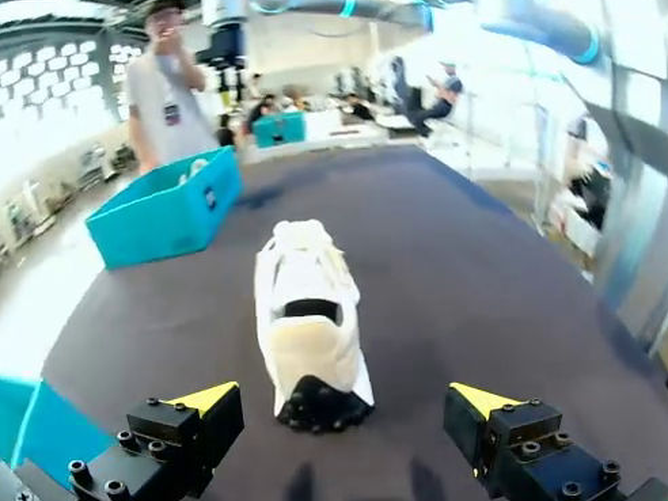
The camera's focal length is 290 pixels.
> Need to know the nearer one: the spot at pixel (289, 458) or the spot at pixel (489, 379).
the spot at pixel (289, 458)
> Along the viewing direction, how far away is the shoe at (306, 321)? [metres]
0.182 m
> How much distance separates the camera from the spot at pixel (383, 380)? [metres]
0.259 m
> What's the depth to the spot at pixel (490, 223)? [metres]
0.500 m
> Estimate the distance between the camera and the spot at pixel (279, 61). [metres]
5.219 m
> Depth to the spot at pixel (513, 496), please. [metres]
0.040 m
